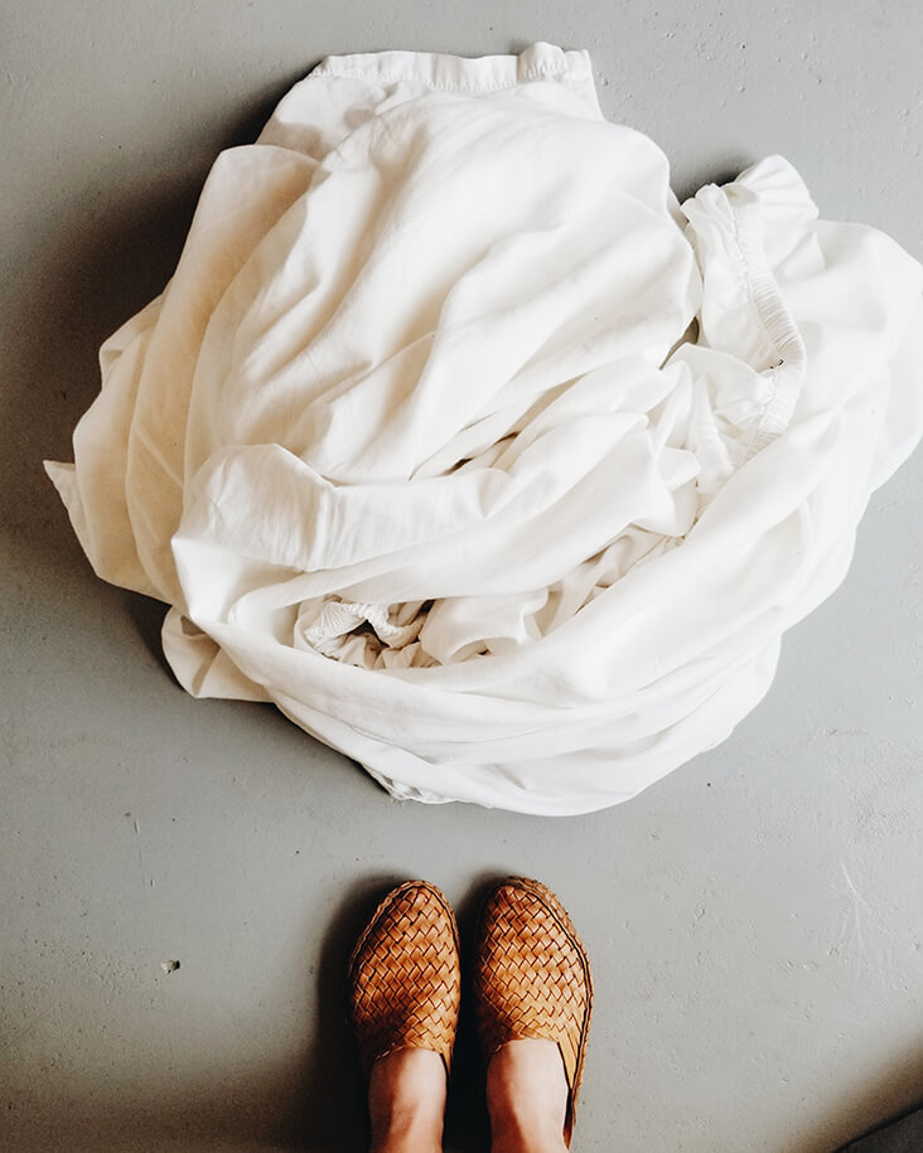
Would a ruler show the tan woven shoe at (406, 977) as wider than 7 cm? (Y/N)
Y

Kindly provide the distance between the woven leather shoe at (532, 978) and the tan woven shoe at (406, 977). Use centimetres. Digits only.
10.4

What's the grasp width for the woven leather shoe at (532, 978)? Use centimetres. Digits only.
9.6

